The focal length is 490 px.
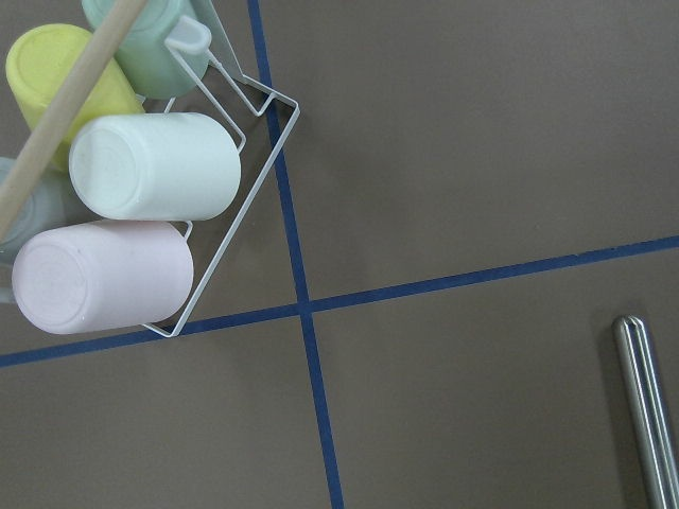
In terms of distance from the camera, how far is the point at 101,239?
0.894ft

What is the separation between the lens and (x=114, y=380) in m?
0.412

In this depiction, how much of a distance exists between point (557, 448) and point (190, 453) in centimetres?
29.8

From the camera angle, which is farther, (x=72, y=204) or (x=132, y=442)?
(x=132, y=442)

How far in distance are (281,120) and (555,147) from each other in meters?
0.239

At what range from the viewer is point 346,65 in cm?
43.9

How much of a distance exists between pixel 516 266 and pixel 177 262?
10.68 inches

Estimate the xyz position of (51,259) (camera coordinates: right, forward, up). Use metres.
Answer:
(-0.152, 0.260, -0.001)

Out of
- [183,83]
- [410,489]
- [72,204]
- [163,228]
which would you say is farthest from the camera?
[410,489]

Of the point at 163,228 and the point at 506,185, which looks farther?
the point at 506,185

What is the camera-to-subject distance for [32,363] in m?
0.415

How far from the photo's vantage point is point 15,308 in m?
0.421

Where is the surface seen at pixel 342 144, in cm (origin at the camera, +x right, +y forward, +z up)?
(0.2, 43.1, 9.8)

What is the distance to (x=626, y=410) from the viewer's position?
0.400m

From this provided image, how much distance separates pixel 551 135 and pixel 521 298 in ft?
0.475

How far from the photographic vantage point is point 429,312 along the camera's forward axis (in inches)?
16.26

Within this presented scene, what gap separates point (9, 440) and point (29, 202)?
0.827 feet

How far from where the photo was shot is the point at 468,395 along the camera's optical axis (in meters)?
0.404

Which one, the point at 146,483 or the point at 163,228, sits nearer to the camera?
the point at 163,228

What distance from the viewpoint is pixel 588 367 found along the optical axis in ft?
1.329

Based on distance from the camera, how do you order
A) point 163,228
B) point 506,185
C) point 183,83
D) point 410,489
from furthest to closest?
point 506,185, point 410,489, point 183,83, point 163,228

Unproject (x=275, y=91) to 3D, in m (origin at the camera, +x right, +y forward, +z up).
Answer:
(-0.056, 0.427, 0.144)

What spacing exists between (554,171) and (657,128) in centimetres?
9.9
